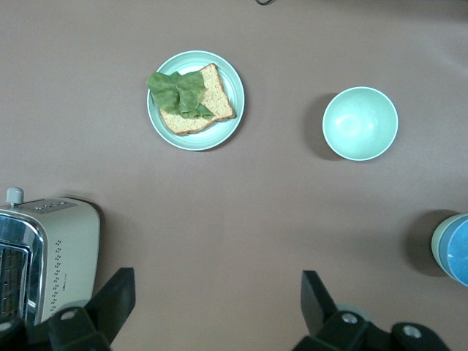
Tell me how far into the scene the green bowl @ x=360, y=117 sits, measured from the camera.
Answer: About 55.6 centimetres.
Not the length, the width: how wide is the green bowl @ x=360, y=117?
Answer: It's about 13.4 centimetres across.
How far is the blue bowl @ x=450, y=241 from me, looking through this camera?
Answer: About 48.5 centimetres from the camera.
